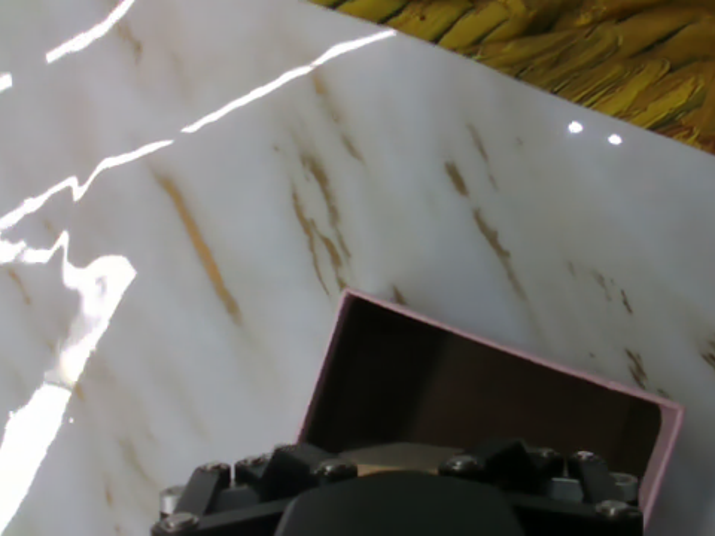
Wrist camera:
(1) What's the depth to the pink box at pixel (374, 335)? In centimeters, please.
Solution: 34.4
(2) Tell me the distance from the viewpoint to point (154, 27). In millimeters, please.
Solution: 372
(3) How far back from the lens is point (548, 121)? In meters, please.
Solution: 0.341
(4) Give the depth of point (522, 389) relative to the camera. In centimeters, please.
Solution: 33.3
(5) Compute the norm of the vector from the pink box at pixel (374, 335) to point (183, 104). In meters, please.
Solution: 0.160
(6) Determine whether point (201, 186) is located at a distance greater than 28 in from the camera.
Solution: No
